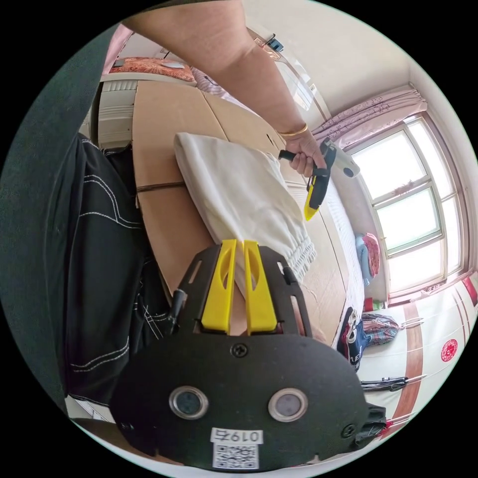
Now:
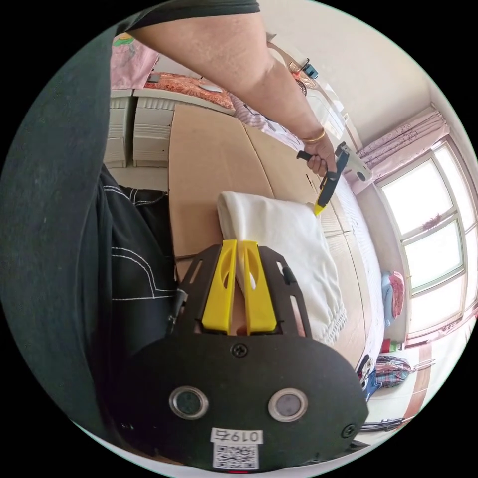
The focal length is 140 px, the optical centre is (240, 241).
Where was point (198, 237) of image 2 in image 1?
[158, 173]
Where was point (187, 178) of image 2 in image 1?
[149, 132]
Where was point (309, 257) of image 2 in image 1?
[265, 188]
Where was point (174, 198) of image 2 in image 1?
[137, 146]
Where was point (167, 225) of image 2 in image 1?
[131, 168]
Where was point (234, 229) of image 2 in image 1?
[188, 158]
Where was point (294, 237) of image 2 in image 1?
[247, 169]
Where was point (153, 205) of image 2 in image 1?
[119, 155]
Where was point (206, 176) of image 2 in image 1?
[166, 130]
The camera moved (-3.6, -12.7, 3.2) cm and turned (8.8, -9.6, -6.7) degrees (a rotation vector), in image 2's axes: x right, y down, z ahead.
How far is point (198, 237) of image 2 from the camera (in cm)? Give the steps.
Same point in image 1: (158, 173)
Lens distortion: too large to triangulate
Depth by eye ≈ 29.4 cm
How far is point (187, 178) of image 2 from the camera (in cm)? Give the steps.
Same point in image 1: (149, 132)
Lens distortion: too large to triangulate
Depth by eye ≈ 32.8 cm
